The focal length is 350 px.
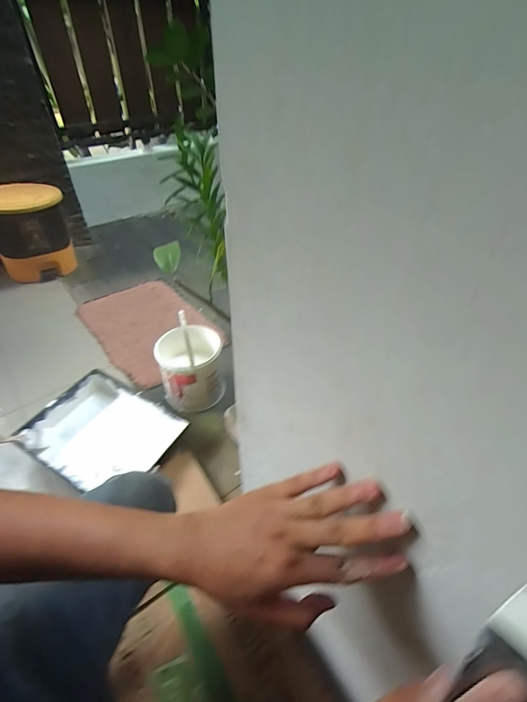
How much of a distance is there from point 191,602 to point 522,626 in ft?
2.233

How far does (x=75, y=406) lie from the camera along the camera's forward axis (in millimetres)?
1003

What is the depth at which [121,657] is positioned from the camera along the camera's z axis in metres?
0.616

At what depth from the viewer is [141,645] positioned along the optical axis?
24.79 inches

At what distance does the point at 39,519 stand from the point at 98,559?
0.070 m

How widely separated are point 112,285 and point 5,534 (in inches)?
52.37

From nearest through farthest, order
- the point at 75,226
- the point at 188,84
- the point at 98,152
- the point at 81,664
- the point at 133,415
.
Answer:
the point at 81,664, the point at 188,84, the point at 133,415, the point at 75,226, the point at 98,152

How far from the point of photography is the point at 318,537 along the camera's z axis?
246 mm

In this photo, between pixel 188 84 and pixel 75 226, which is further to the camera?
pixel 75 226

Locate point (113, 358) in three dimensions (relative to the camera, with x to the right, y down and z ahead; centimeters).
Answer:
(-51.9, 2.6, 119.7)

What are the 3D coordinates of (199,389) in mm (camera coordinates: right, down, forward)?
(-180, 109, 978)

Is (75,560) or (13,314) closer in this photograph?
(75,560)

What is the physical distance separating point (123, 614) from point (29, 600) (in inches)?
5.07

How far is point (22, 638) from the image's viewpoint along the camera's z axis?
0.394 meters

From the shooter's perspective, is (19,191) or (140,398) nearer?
(140,398)

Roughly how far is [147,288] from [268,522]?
1.370 meters

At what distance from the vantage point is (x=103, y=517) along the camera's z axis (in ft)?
1.010

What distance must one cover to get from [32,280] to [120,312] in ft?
1.713

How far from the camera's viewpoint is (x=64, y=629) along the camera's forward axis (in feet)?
1.363

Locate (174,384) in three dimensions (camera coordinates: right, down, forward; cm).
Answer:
(-24.9, 9.2, 96.4)

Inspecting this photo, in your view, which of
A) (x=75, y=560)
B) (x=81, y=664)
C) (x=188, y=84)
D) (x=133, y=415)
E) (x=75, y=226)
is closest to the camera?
(x=75, y=560)

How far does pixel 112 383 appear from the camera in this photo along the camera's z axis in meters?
1.022

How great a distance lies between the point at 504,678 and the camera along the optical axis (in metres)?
0.172
